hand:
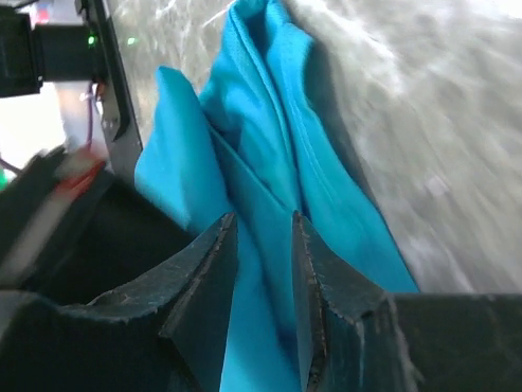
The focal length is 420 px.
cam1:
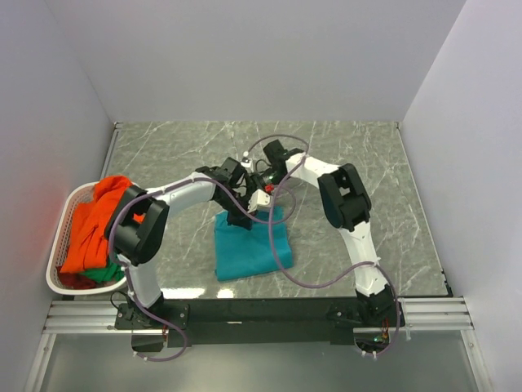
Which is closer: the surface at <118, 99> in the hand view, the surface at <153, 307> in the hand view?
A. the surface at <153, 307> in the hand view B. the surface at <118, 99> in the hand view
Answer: A
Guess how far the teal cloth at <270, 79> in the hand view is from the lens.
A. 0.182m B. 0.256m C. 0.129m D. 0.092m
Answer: A
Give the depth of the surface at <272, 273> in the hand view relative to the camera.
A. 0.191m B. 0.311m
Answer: A
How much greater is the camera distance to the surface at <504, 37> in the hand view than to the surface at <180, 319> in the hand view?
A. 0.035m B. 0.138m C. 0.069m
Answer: A
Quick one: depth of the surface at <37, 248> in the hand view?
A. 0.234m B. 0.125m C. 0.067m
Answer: B
